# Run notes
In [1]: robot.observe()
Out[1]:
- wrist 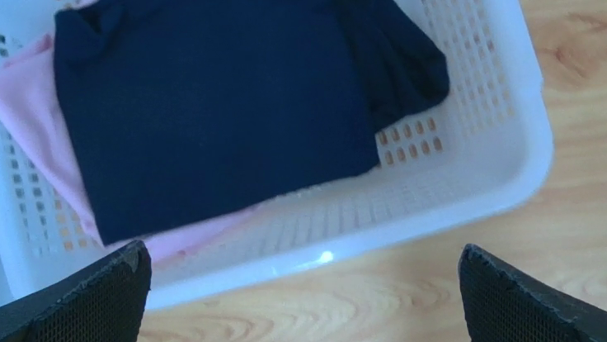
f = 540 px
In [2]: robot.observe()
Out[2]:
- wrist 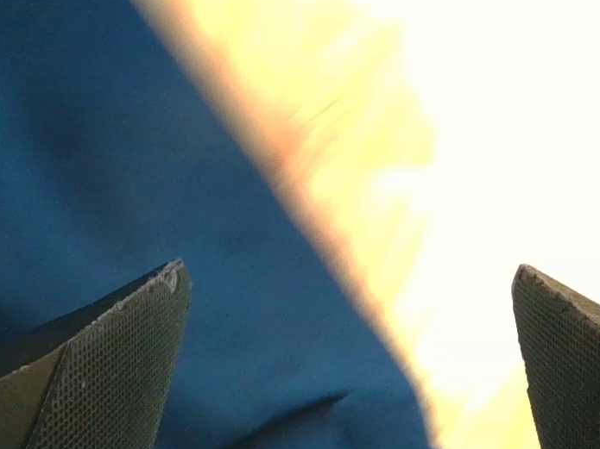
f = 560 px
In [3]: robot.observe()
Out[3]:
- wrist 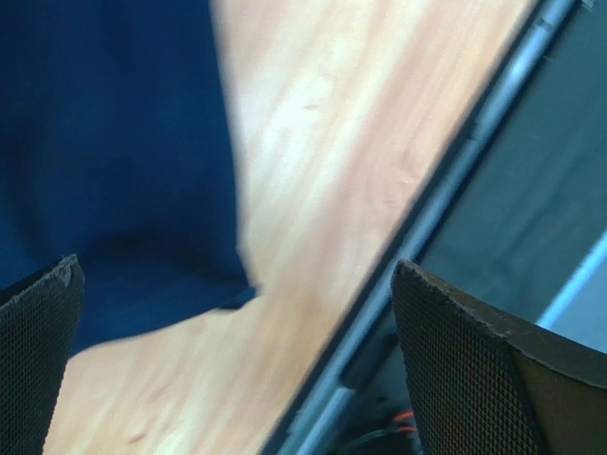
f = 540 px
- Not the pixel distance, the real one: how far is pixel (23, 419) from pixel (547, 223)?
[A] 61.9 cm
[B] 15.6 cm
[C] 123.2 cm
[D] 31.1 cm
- D
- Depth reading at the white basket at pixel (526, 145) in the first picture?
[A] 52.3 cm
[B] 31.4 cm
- B
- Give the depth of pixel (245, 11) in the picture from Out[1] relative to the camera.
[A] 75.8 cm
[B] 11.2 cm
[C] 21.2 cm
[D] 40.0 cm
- D
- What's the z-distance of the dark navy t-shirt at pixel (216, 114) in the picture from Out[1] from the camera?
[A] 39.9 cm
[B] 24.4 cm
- A
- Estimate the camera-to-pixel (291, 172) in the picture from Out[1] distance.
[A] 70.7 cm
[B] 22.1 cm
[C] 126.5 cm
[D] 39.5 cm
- D
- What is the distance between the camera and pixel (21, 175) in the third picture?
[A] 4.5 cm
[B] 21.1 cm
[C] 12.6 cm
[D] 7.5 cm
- B
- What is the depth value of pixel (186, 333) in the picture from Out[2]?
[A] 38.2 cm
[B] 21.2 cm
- B
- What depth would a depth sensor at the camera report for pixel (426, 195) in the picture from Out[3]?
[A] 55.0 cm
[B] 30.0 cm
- B
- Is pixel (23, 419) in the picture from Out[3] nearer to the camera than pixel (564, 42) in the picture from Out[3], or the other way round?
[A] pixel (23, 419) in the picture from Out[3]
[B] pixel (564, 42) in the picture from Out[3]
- A
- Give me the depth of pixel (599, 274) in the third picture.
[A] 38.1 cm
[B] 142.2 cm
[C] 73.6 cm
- A
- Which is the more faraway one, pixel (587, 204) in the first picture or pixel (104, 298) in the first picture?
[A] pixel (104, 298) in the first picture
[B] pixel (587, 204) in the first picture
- B
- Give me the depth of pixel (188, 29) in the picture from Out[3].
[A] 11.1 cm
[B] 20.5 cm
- B
